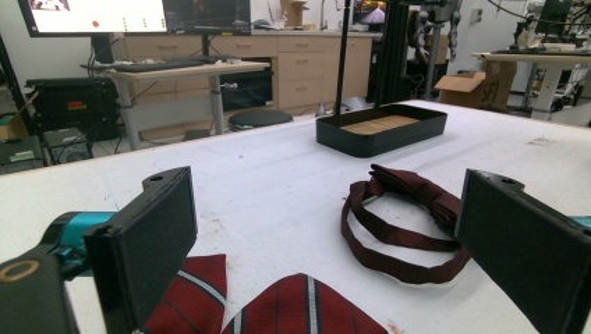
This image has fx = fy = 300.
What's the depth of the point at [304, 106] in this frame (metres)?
3.308 m.

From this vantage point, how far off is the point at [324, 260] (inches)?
7.9 in.

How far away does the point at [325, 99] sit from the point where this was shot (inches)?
136.1 in.

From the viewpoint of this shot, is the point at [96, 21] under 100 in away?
Yes.

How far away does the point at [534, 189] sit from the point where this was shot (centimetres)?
29.3 cm.

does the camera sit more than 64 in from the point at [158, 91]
Yes.

